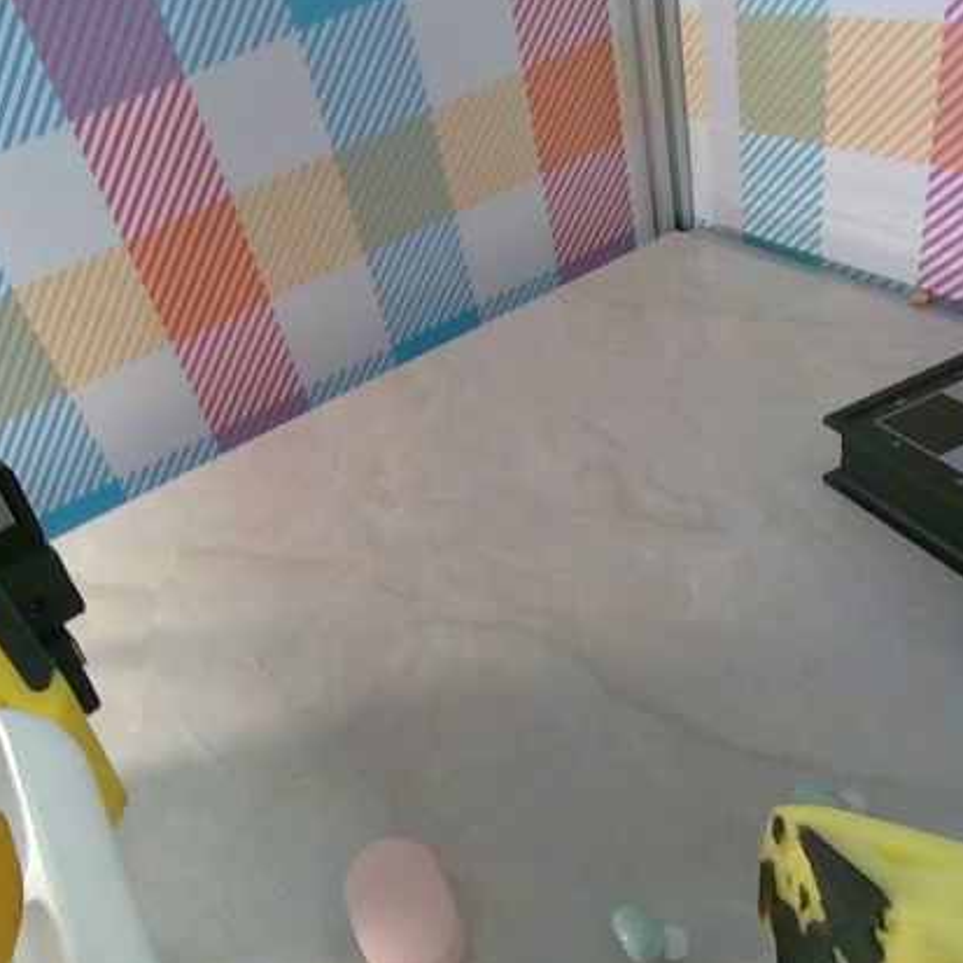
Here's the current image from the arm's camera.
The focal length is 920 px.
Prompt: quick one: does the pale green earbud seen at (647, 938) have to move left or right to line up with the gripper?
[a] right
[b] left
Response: [b]

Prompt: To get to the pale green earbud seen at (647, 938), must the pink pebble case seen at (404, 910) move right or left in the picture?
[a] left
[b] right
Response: [b]

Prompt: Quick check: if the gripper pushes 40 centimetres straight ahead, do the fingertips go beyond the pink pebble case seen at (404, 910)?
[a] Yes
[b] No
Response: [a]

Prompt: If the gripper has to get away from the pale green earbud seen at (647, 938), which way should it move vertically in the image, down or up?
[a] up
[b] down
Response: [a]

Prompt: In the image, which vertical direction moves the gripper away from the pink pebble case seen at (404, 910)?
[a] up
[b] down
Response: [a]

